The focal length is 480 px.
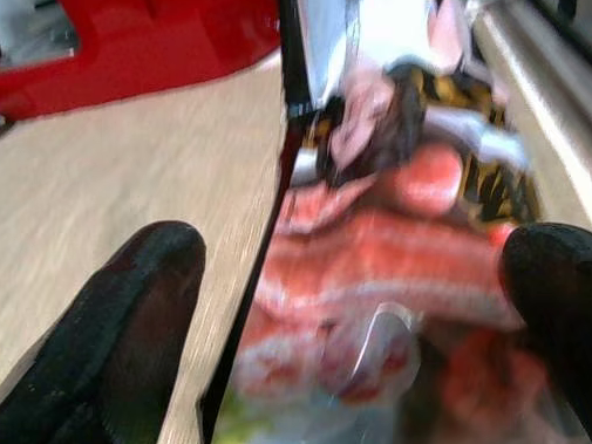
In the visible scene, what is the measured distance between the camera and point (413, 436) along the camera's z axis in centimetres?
8.5

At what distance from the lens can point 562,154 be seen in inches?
6.27

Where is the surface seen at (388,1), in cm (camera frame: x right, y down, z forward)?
(3.0, -7.2, 15.1)

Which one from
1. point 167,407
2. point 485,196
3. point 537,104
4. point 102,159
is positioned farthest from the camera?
point 102,159

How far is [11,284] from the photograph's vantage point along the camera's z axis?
0.197 metres

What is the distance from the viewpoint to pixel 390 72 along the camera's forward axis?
13.9cm

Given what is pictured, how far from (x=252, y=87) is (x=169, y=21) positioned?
7.2 cm

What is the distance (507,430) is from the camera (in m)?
0.084

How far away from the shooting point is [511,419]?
85 mm

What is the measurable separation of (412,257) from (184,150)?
0.177 metres

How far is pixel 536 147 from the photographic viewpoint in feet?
0.547

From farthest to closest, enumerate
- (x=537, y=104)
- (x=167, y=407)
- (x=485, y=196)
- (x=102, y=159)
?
(x=102, y=159) → (x=537, y=104) → (x=485, y=196) → (x=167, y=407)

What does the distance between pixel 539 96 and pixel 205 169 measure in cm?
15.2

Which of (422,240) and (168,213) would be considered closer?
(422,240)

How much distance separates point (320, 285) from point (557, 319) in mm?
49

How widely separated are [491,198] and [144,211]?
0.500ft

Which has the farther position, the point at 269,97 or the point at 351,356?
the point at 269,97

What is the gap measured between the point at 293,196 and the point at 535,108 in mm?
114

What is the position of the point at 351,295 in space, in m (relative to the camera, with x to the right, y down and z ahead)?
(0.012, 0.016, 0.103)

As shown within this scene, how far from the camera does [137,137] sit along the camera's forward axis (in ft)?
0.936

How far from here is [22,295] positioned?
0.188 meters

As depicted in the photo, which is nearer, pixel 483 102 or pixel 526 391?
pixel 526 391

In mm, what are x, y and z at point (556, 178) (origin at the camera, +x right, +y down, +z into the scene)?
(86, -14, 152)
